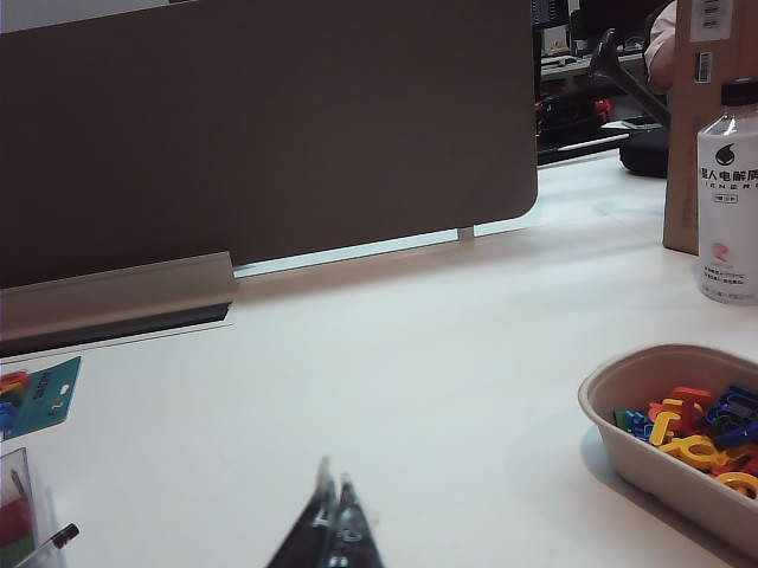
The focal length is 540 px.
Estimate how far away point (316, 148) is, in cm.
68.4
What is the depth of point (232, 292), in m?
0.703
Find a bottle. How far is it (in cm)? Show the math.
Location: (727, 195)
Opposite edges: (727, 111), (727, 302)
Size in the image = 302 − 111 = 191 px
Actual size ≈ 16.5 cm
Depth = focal length × actual size / size in the image = 540 × 16.5 / 191 = 46.6 cm
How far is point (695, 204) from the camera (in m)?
0.573
